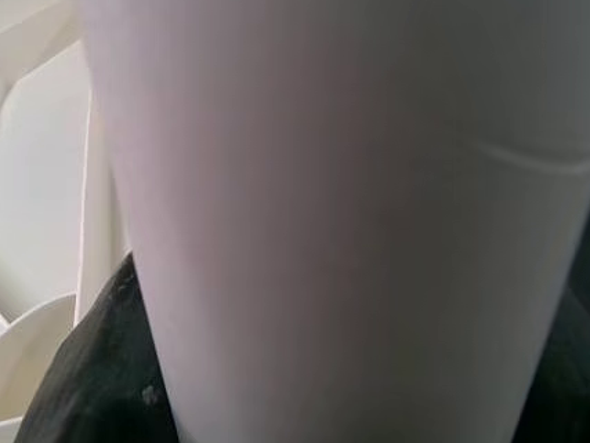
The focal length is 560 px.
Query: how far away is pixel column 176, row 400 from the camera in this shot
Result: 0.063 m
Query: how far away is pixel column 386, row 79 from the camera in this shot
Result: 0.046 m
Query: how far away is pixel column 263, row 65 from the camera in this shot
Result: 0.047 m
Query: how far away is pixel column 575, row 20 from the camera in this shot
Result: 0.045 m
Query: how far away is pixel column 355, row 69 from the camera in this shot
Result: 0.046 m
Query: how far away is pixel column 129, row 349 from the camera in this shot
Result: 0.063 m
